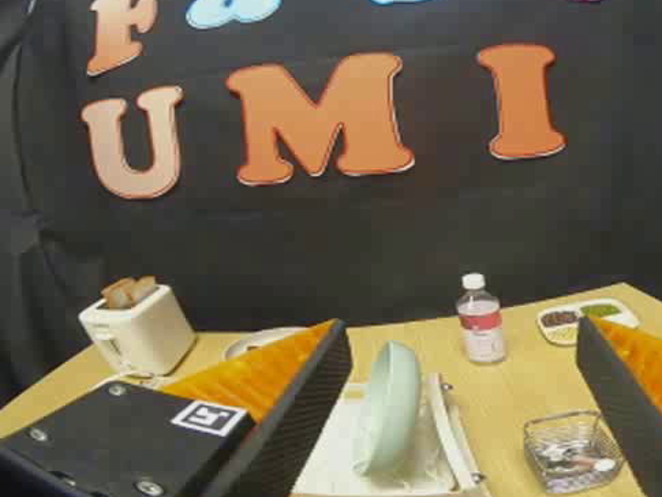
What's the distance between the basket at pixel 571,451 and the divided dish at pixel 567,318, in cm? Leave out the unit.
38.7
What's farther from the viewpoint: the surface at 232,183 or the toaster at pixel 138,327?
surface at 232,183
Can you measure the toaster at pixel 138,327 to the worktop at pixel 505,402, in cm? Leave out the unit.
53.2
